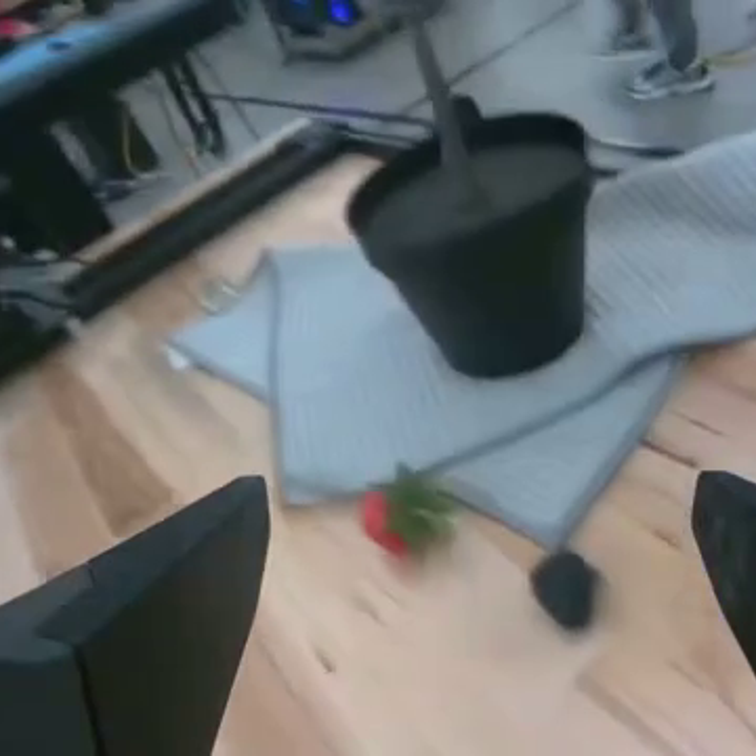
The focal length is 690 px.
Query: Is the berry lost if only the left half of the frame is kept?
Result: Yes
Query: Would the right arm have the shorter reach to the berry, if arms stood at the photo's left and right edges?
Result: Yes
